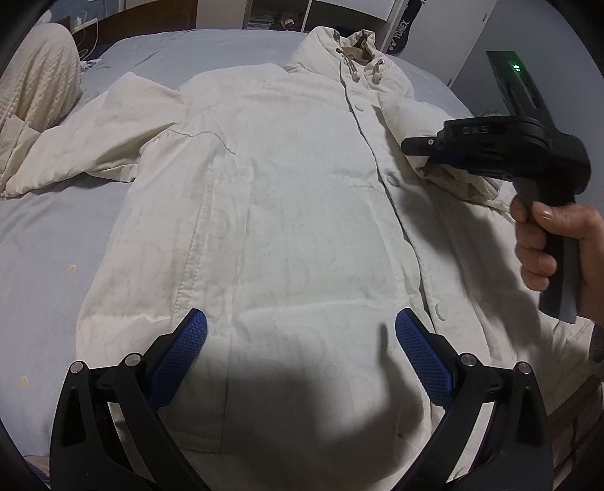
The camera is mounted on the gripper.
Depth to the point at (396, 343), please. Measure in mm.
125 mm

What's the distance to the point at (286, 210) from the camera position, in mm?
158 mm

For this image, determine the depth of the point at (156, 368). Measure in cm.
6.1 cm

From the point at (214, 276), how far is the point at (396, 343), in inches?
4.5 in

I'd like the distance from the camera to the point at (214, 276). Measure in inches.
4.8 in

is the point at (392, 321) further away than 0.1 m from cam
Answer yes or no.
Yes

